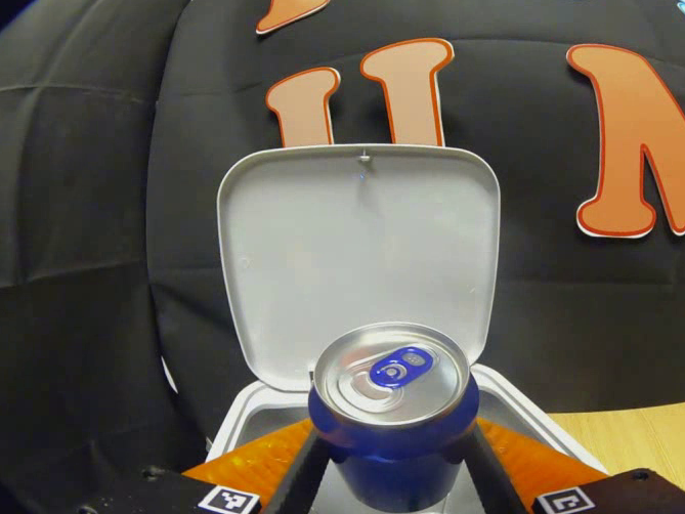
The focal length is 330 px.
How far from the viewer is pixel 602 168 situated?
1.036 ft

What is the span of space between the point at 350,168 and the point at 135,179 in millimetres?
595

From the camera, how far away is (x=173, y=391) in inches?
26.07

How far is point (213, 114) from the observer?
1.871 ft

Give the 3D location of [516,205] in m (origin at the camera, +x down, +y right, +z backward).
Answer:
(-0.082, 0.232, -0.393)

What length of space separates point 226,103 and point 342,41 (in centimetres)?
26.2

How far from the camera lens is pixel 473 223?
0.232 m

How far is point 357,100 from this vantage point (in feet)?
1.501

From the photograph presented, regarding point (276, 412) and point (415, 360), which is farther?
point (276, 412)

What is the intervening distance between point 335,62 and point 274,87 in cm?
12.2

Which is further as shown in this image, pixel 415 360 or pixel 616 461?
pixel 616 461

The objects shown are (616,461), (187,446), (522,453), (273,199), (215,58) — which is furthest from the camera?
(187,446)

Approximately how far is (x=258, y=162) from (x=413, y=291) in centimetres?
15.5

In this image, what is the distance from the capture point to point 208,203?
59.6 cm

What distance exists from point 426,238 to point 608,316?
1.216 feet

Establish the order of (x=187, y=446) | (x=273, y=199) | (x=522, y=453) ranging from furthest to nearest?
1. (x=187, y=446)
2. (x=273, y=199)
3. (x=522, y=453)

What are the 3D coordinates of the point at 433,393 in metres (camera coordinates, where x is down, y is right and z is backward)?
(0.051, 0.029, -0.097)

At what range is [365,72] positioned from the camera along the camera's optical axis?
0.404m

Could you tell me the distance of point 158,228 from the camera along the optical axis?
623 millimetres

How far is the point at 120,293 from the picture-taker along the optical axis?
1.850 ft

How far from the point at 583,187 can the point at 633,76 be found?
0.224m

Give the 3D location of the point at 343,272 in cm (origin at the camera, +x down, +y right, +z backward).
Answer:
(1.3, 0.1, -23.9)

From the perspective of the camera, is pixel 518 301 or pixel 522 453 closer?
pixel 522 453
